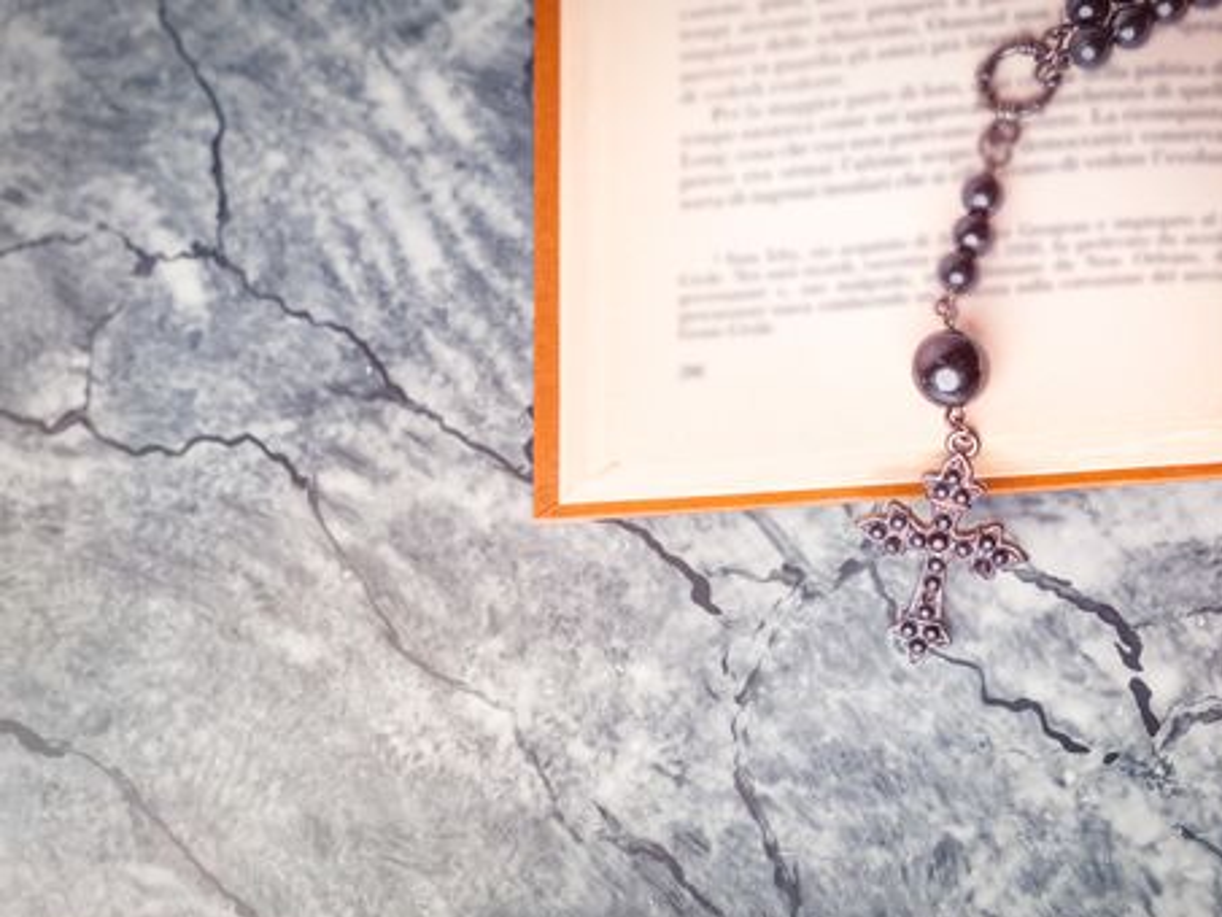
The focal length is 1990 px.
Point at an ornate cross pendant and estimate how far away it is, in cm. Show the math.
Position in the image: (942, 540)
Edge pixels: (915, 659), (961, 411)
Size in pixels = √((961 - 915)² + (659 - 411)²) = 252 px
Physical size ≈ 4.3 cm
Depth = focal length × physical size / size in pixels = 1990 × 4.3 / 252 = 34.0 cm
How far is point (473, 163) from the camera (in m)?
0.365
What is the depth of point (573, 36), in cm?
35.1
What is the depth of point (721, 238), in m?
0.343
